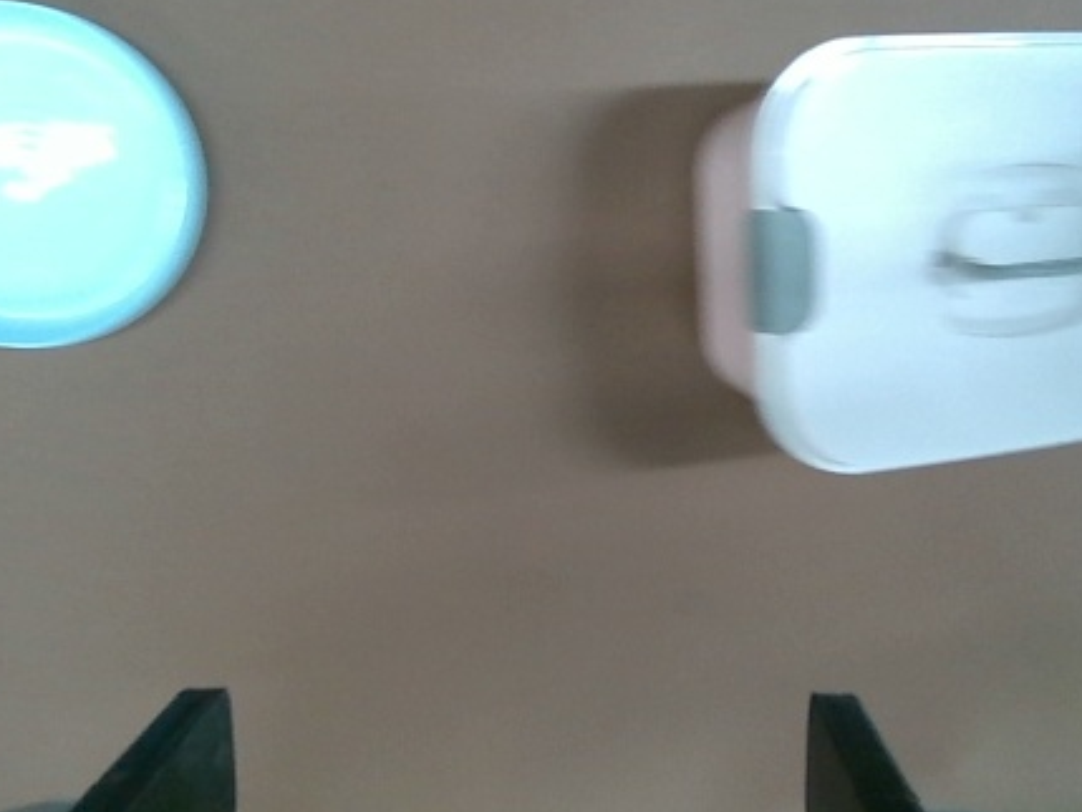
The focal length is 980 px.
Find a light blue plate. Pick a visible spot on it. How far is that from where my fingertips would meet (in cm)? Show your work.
Where the fingertips would meet: pixel (519, 748), depth ≈ 16.4 cm
Light blue plate: pixel (8, 180), depth ≈ 53.8 cm
Forward = object depth - fingertip depth = 53.8 - 16.4 = 37.4 cm
Right of the fingertips ≈ -30.7 cm
Down from the fingertips ≈ -17.2 cm
Distance = √(forward² + right² + down²) = √(37.4² + (-30.7)² + (-17.2)²) = 51.4 cm
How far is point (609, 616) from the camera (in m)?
0.696
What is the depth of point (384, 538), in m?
0.640
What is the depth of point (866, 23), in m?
0.673
